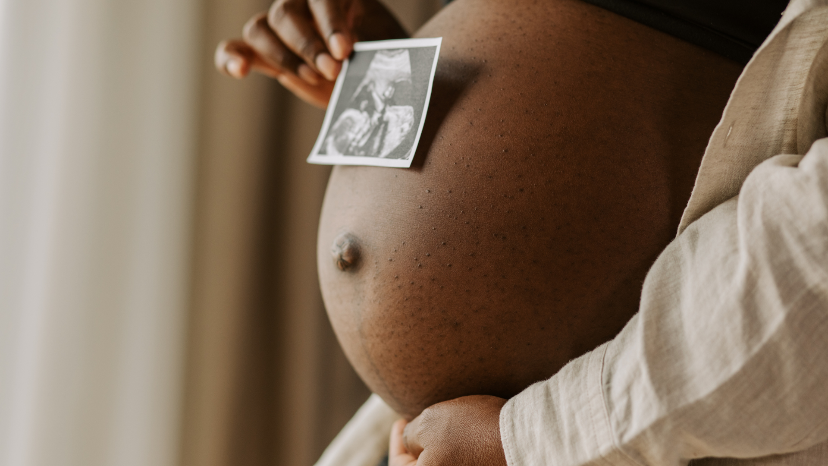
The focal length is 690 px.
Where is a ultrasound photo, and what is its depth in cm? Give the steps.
Pixel: (379, 104)
Endpoints: (340, 163), (421, 39)
Apparent size = sqrt((421 - 340)**2 + (163 - 39)**2) = 148 px
Actual size ~ 11.3 cm
Distance = focal length * actual size / apparent size = 690 * 11.3 / 148 = 52.7 cm
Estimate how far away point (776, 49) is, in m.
0.409
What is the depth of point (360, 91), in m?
0.554
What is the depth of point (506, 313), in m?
0.455
